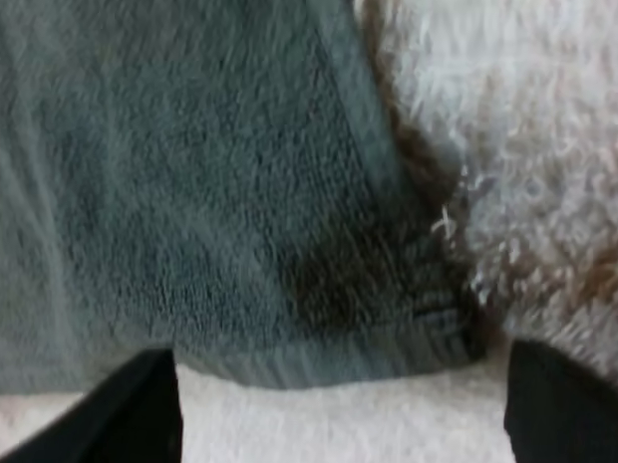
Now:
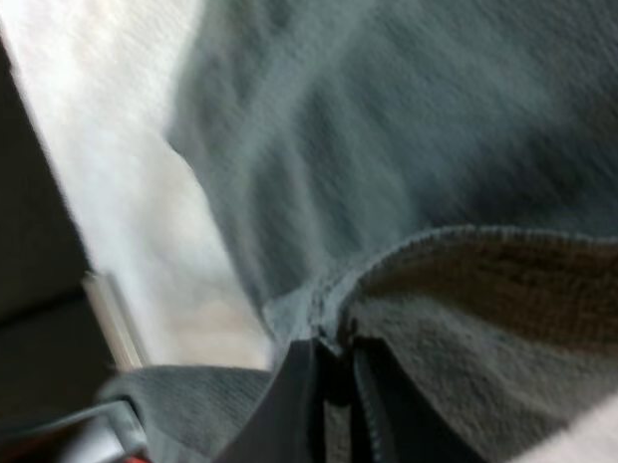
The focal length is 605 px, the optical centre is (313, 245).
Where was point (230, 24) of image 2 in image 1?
out of view
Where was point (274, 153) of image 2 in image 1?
out of view
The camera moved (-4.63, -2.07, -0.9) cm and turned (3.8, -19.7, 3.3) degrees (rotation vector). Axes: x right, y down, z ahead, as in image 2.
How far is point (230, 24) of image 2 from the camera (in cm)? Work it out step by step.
In image 1: out of view, so can't triangulate
Estimated depth ≈ 27.4 cm
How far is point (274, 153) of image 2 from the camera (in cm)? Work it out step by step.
In image 1: out of view, so can't triangulate
Estimated depth ≈ 28.0 cm
